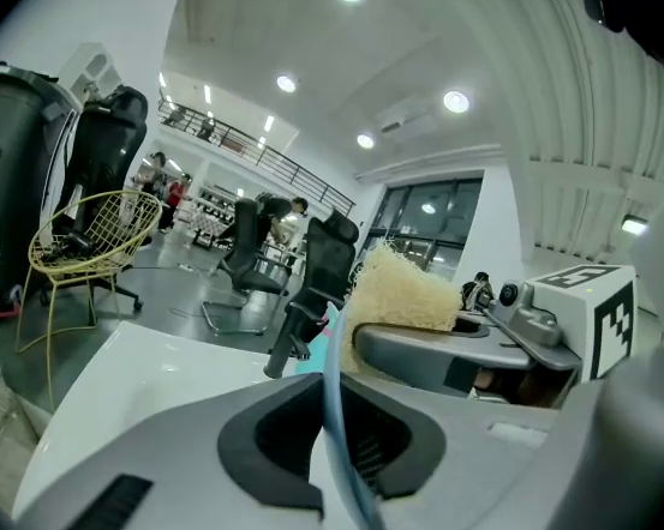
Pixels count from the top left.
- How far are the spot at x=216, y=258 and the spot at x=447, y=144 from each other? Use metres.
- 6.233 m
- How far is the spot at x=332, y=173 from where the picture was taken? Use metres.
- 6.145 m
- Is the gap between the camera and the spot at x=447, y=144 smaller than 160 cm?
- no
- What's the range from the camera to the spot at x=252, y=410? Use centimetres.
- 5.4 cm
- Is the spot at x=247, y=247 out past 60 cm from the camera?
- yes
